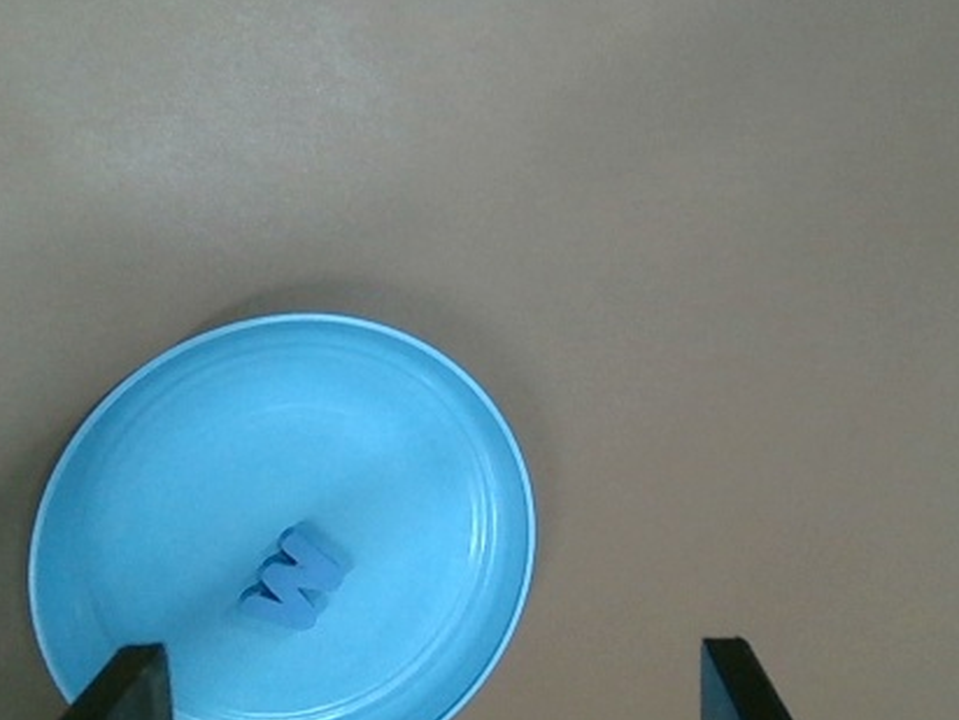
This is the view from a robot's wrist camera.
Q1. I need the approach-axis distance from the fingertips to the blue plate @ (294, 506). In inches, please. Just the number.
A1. 8.2

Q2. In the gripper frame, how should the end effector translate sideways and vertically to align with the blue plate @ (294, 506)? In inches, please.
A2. left 2.8, down 1.6

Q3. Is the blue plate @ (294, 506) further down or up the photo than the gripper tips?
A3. up

